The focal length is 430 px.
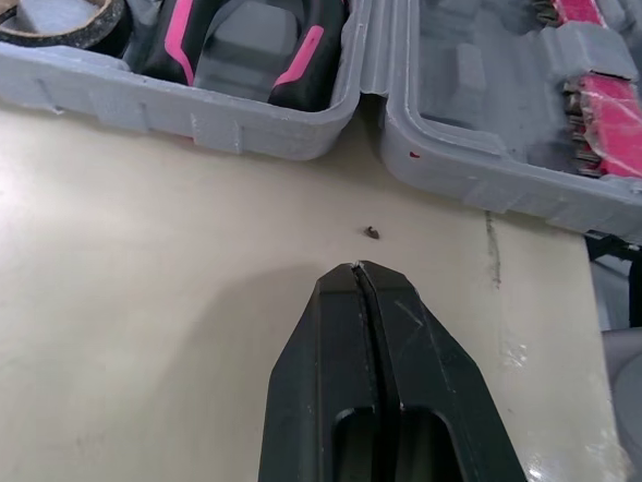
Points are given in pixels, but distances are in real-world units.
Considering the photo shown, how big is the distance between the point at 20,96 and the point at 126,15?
35 mm

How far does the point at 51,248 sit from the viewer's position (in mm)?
101

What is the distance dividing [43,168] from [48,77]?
0.023 m

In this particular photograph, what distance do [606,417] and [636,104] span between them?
93 mm

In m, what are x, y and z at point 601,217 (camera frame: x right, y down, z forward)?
(0.075, -0.006, 0.113)

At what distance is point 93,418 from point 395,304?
0.066 meters

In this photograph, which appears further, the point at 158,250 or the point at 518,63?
the point at 518,63

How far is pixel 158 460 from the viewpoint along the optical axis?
0.085 m

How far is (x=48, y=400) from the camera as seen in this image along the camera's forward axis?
0.087m

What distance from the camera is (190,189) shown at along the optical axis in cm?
11.2

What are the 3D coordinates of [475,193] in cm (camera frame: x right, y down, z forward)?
(4.1, -1.2, 11.3)

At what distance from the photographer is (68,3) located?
114 mm

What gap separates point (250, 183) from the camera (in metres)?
0.116

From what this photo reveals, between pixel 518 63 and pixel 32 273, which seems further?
pixel 518 63

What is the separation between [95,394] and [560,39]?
173 mm

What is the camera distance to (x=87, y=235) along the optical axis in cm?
10.3

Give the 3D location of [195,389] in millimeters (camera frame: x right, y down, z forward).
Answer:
(-27, 32, 92)

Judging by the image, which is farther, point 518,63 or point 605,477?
point 518,63

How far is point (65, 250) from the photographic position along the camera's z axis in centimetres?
10.1

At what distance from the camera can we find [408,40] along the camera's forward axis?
0.389ft

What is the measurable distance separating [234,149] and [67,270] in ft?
0.162
